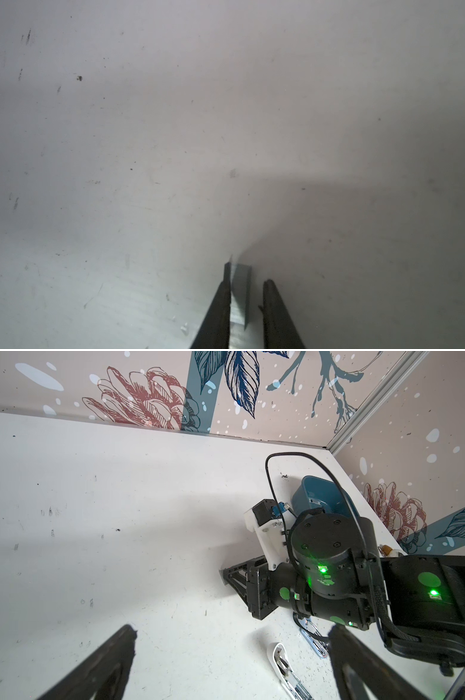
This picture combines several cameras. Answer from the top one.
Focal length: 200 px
How far is the staples located at (242, 288) from my fingertips in inches?
Answer: 0.3 inches
